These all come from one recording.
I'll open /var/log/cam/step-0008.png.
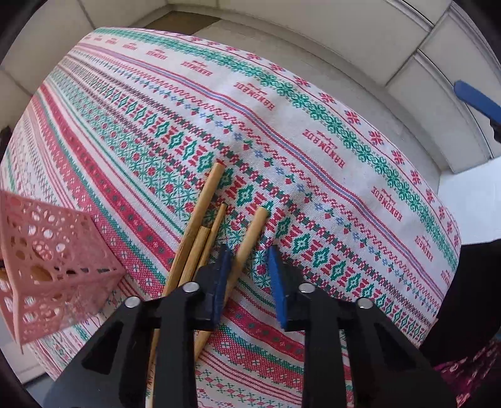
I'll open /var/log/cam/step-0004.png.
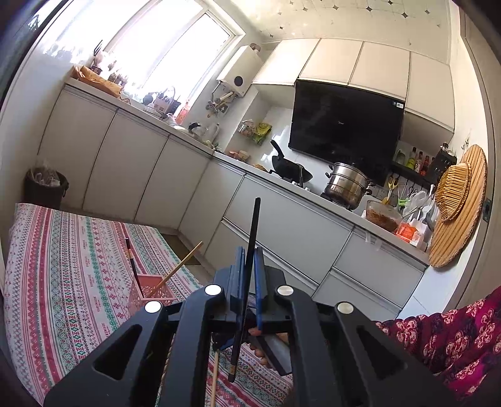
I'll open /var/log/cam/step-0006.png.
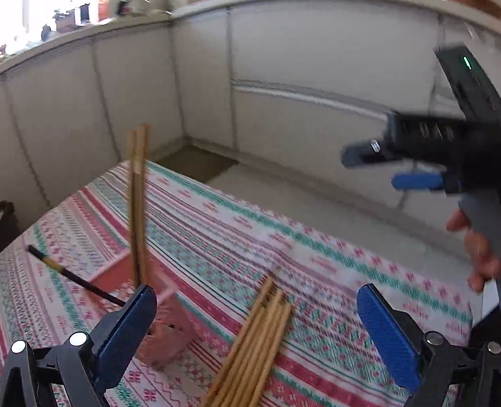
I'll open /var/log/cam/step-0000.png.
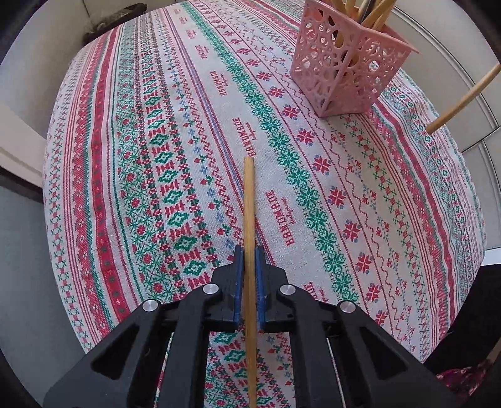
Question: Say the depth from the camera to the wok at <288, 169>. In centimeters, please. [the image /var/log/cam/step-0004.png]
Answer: 126.0cm

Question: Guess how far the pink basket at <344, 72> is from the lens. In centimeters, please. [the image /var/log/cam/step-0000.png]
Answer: 11.7cm

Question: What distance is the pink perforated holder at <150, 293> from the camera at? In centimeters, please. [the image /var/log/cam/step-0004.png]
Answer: 33.7cm

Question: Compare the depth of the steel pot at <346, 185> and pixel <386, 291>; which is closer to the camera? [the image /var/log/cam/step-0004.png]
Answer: Pixel <386, 291>

